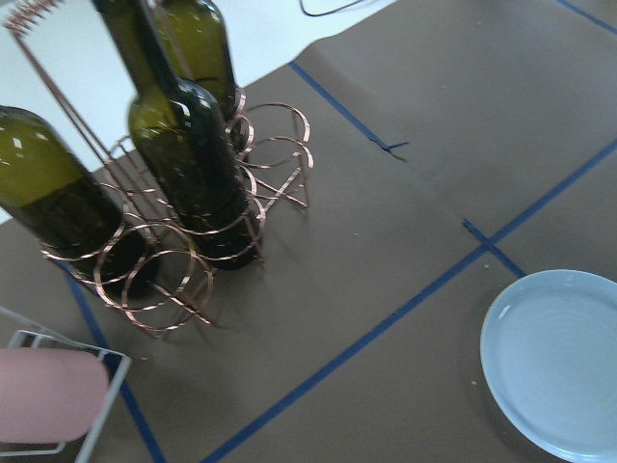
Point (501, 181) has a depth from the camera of 54.2 cm.
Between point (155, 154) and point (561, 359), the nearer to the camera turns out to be point (155, 154).
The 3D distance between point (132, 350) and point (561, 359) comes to 43.5 cm.
